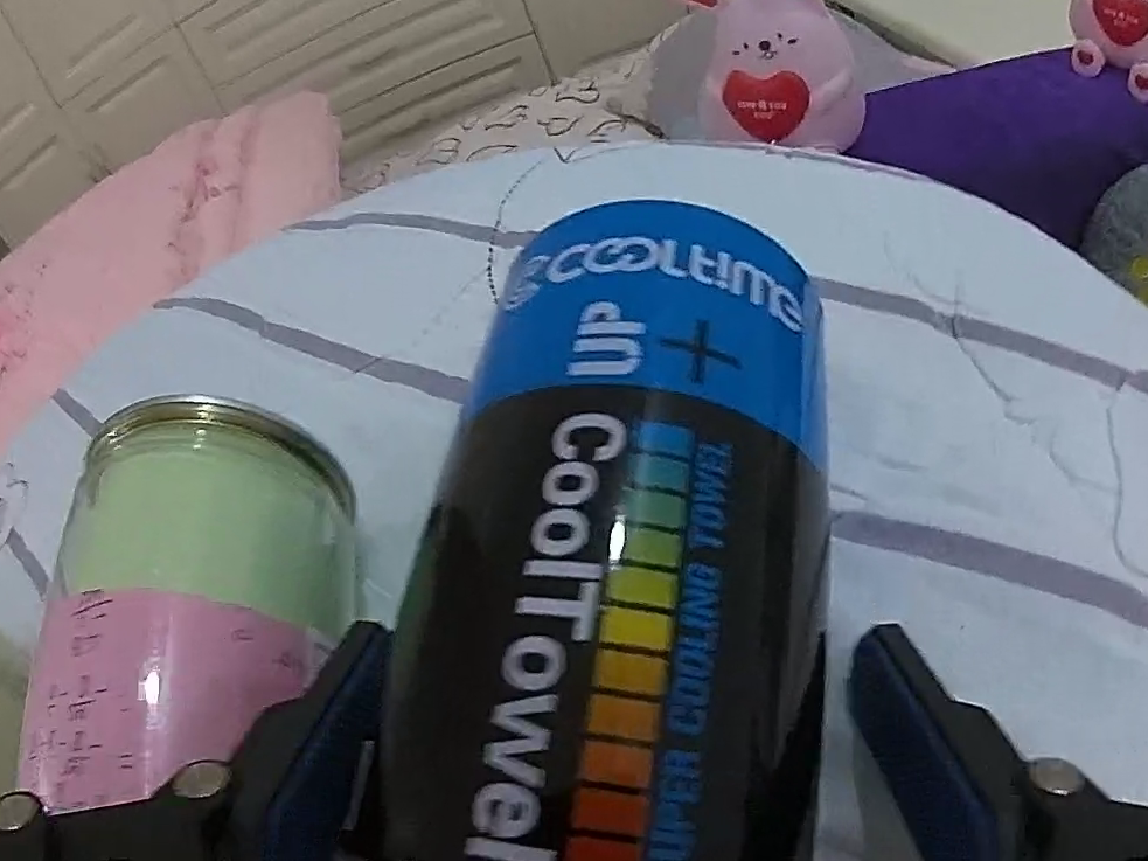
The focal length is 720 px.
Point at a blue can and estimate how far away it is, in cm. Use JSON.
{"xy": [593, 772], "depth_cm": 6.9}
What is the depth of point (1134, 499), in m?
0.121
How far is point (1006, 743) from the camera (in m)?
0.076
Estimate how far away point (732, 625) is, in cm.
8.0
